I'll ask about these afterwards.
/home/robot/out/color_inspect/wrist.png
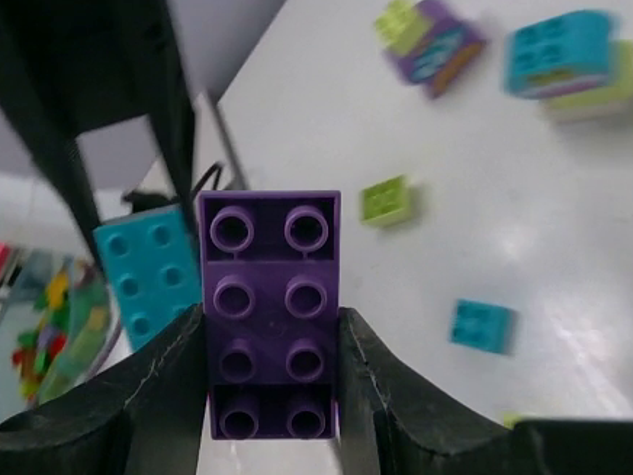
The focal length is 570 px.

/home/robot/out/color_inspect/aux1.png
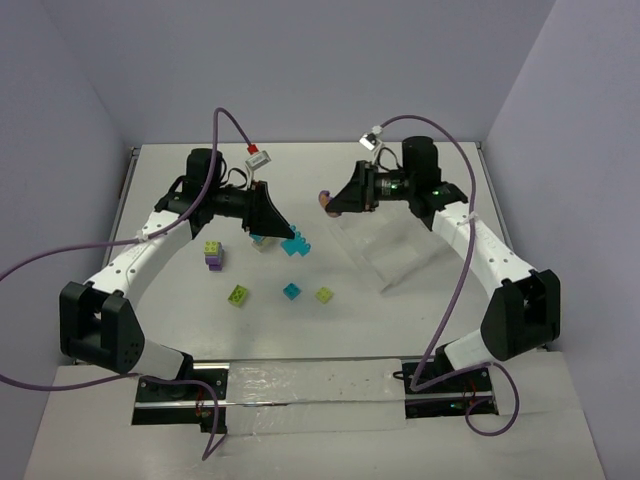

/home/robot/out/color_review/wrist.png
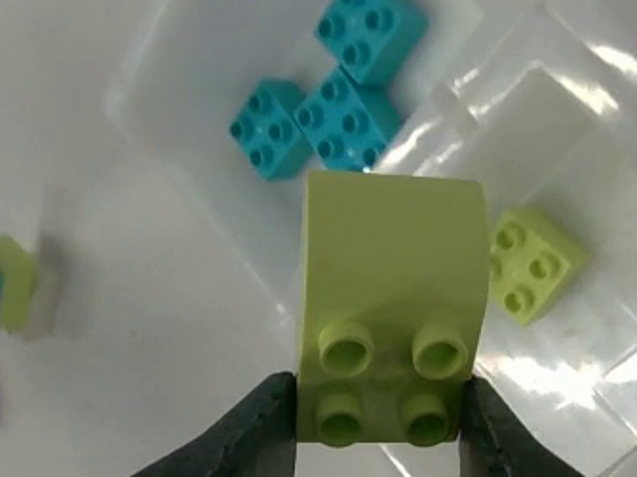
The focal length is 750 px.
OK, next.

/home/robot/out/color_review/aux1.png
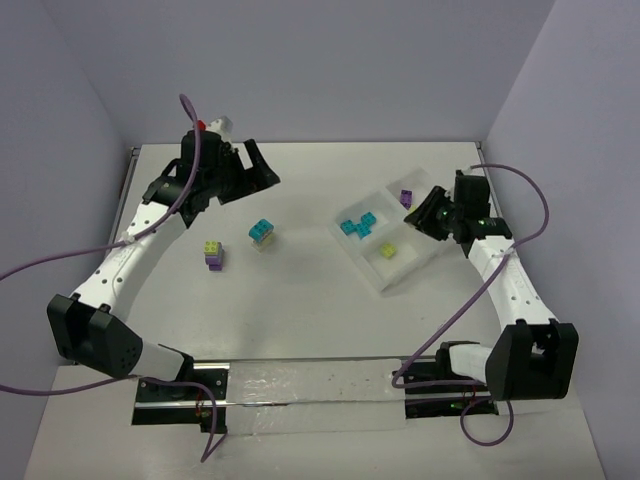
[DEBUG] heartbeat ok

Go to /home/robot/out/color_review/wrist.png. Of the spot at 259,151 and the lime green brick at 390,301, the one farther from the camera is the spot at 259,151.
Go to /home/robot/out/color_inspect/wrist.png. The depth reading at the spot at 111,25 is 8.3 inches.
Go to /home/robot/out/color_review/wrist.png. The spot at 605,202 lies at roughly 10.0 inches from the camera.
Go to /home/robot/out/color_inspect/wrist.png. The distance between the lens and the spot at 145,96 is 8.2 inches.
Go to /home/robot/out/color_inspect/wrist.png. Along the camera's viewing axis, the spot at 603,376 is 13.3 inches out.
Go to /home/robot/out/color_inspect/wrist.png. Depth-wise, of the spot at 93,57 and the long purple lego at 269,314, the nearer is the long purple lego at 269,314.
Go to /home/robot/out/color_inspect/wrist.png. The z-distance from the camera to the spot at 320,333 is 5.5 inches.
